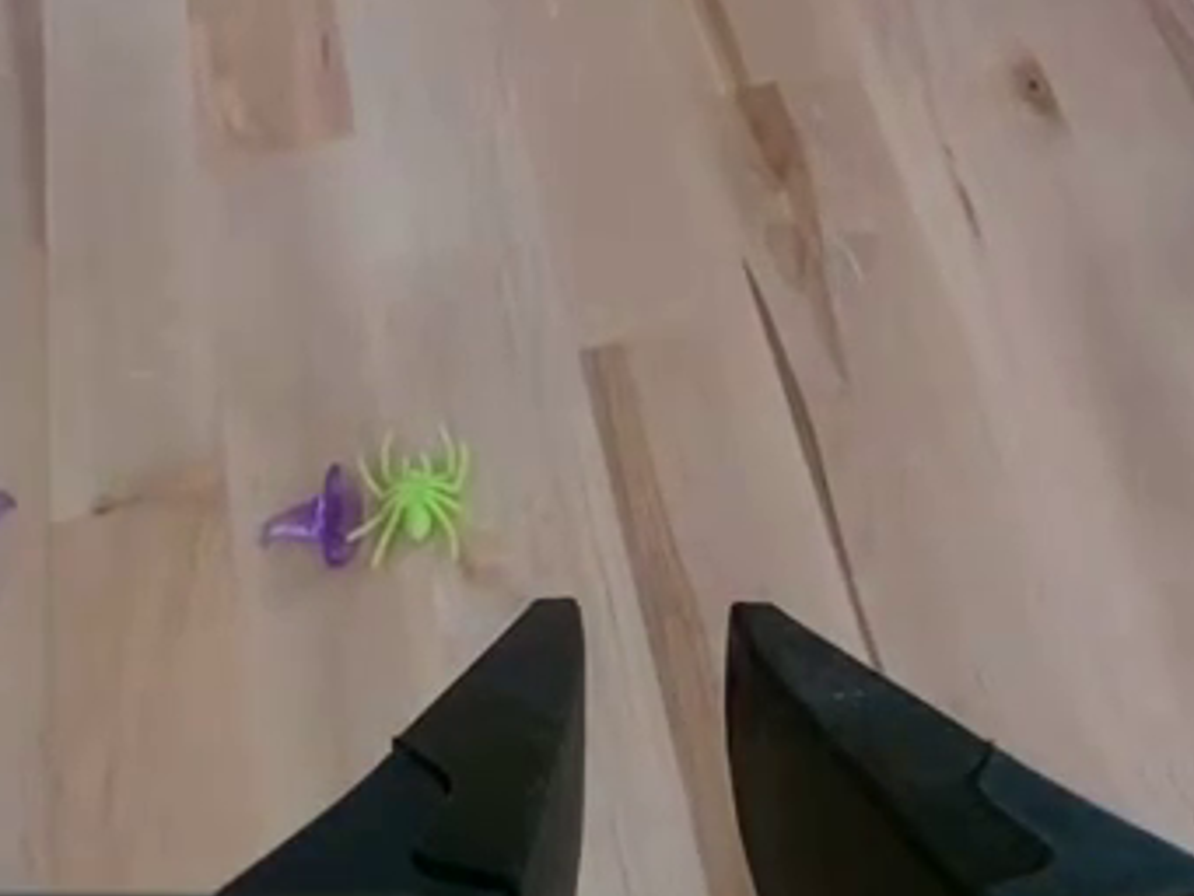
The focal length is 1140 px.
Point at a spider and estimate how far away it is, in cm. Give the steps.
Pixel: (418, 484)
Edges: (373, 493), (463, 502)
Size in pixels = sqrt((463 - 373)^2 + (502 - 493)^2) = 90 px
Physical size: about 2.1 cm
Distance = focal length * physical size / size in pixels = 1140 * 2.1 / 90 = 26.6 cm
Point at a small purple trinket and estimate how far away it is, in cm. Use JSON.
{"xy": [316, 519], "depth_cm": 25.9}
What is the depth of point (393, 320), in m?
0.279
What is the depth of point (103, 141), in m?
0.311
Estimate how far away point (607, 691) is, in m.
0.238
